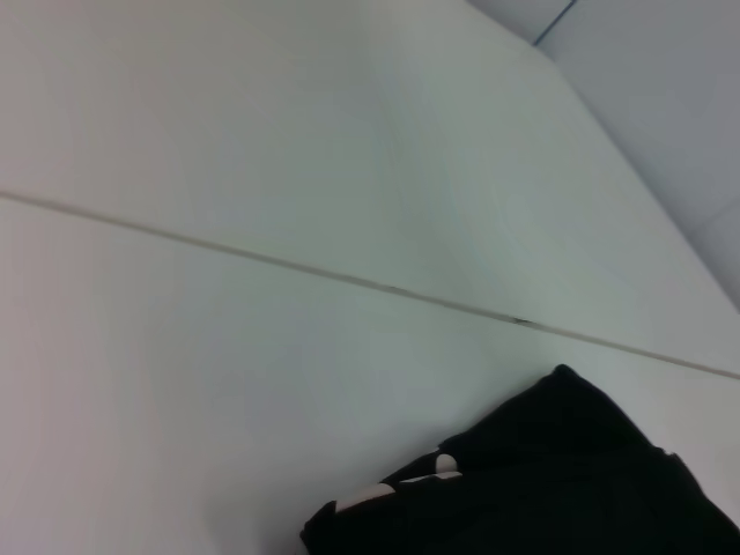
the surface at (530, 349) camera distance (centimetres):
42.2
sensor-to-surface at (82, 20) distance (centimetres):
35.0
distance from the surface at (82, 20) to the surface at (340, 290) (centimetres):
18.4
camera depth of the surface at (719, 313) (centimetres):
73.3
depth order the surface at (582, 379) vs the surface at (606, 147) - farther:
surface at (606, 147)
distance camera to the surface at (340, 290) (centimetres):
33.8
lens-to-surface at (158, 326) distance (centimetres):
25.4
